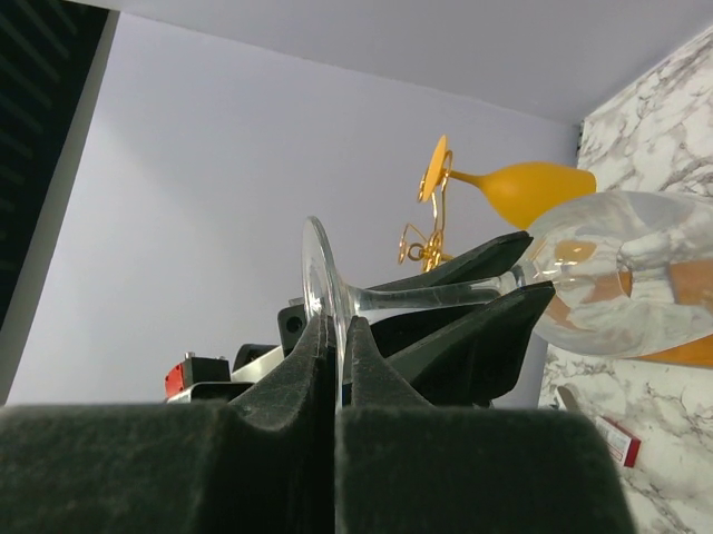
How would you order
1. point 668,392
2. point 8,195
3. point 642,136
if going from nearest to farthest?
point 668,392 < point 642,136 < point 8,195

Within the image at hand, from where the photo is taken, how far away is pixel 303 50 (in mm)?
845

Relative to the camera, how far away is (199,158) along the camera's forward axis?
0.823m

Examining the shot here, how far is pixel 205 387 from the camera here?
0.672 feet

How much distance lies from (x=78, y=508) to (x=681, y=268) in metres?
0.220

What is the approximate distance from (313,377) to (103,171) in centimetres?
87.4

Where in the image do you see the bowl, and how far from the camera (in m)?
(624, 278), 0.183 m

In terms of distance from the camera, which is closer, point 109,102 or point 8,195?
point 109,102

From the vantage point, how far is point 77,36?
2.606m

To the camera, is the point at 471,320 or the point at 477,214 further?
the point at 477,214

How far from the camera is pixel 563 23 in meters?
0.654

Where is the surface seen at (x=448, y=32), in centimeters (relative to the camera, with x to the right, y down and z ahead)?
(14.7, -39.6, 72.1)

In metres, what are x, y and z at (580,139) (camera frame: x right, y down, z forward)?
(0.444, -0.262, 0.869)

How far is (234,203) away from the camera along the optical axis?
821 millimetres

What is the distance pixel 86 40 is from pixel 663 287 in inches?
130.98

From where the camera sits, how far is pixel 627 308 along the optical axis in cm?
18.3

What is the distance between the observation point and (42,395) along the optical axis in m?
0.749

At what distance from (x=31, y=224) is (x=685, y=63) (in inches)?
117.99
